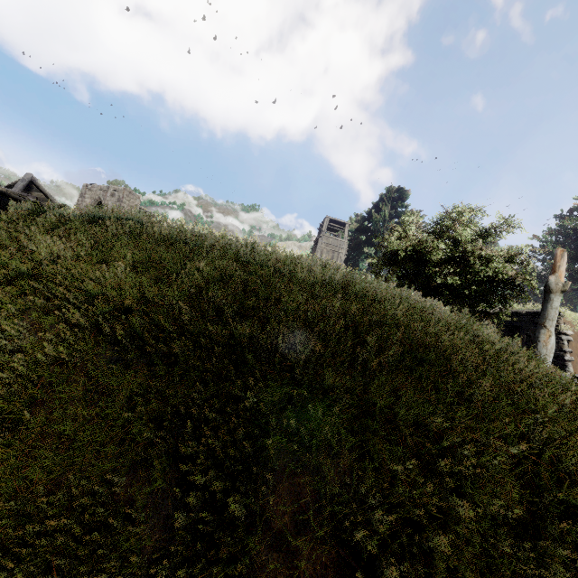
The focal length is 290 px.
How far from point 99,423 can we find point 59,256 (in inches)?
65.9

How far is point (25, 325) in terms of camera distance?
7.41 feet

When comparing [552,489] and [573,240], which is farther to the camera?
[573,240]

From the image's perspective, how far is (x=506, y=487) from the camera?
1476mm

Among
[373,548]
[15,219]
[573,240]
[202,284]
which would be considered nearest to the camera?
[373,548]

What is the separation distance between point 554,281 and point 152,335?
42.5 feet

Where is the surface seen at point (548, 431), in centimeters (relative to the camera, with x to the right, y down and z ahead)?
(141, 77, 157)

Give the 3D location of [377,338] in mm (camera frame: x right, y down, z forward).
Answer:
(578, 323, 1898)

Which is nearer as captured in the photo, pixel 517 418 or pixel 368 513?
pixel 368 513

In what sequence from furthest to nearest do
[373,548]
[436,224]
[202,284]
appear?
1. [436,224]
2. [202,284]
3. [373,548]

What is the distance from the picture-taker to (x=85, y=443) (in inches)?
66.6

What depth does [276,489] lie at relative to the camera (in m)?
1.50

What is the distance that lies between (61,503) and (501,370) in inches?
112

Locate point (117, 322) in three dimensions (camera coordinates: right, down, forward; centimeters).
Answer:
(-123, 24, 207)

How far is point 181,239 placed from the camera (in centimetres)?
320

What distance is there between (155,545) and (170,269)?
1.78 m

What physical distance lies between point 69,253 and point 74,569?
226cm

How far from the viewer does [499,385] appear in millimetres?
1949

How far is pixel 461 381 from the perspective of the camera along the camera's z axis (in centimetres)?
185

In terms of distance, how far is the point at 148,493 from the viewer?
1.51 m

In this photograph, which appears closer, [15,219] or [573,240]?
[15,219]

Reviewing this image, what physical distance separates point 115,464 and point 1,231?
9.51 ft

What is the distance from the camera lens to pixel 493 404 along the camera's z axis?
5.92ft
